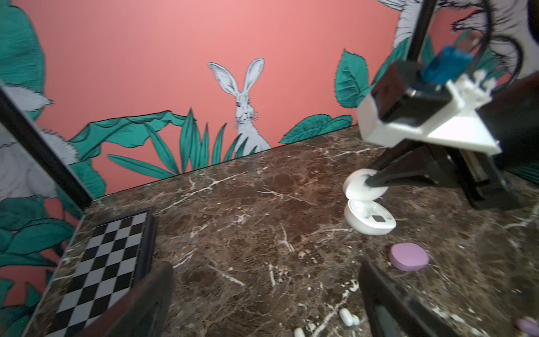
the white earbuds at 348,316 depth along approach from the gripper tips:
9.8 centimeters
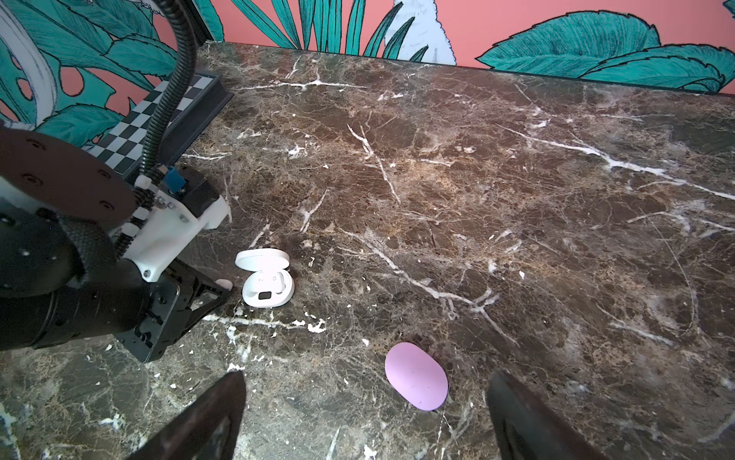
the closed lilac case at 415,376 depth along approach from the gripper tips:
9.2 centimeters
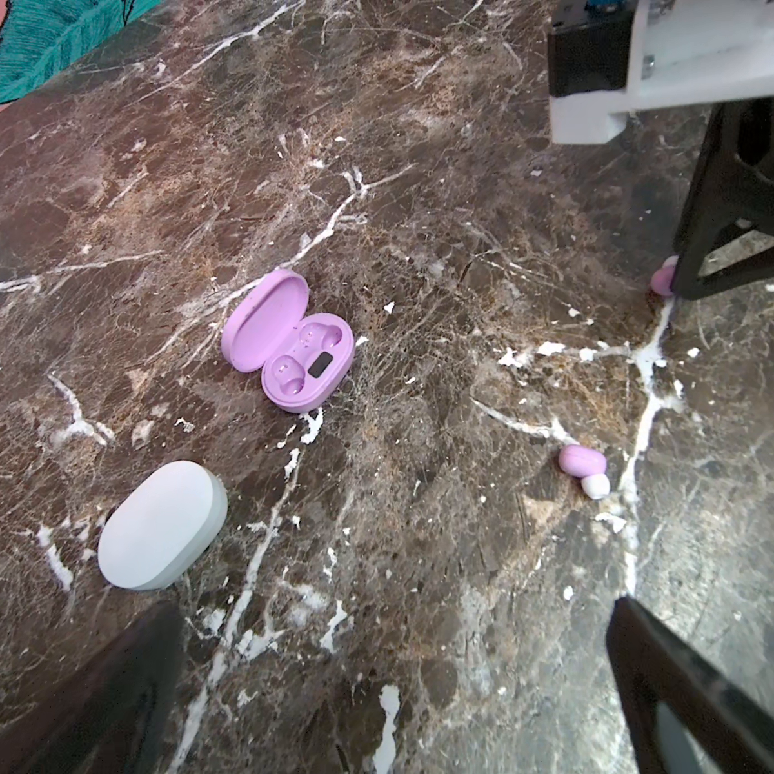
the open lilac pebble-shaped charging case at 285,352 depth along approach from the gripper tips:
16.7 centimeters
